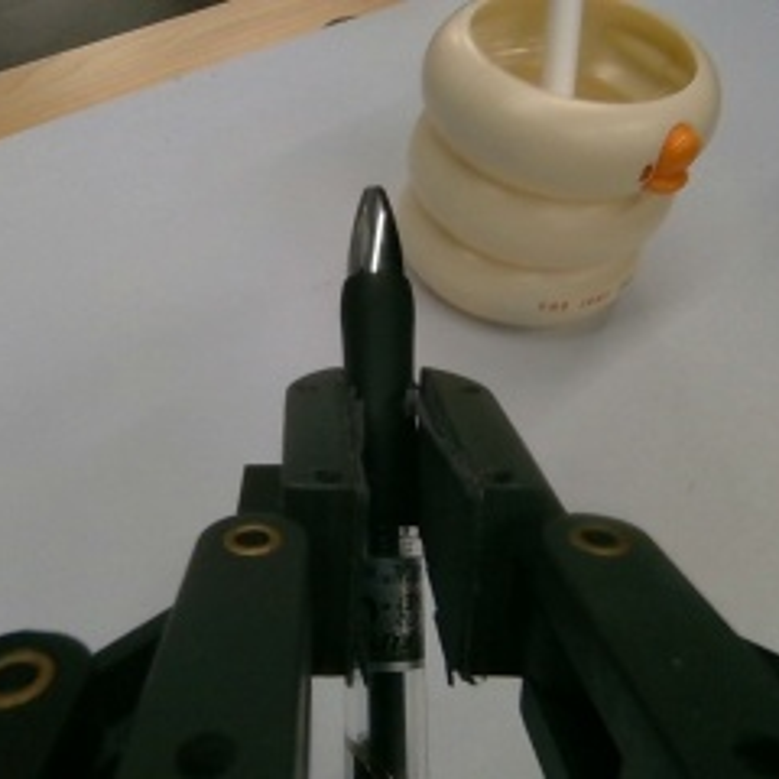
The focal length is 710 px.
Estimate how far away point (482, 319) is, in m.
0.296
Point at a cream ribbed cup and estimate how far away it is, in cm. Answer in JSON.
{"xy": [527, 209], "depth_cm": 24.2}
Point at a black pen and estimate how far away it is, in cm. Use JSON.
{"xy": [374, 300], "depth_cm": 9.2}
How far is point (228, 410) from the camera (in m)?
0.263
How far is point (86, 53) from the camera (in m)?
0.446
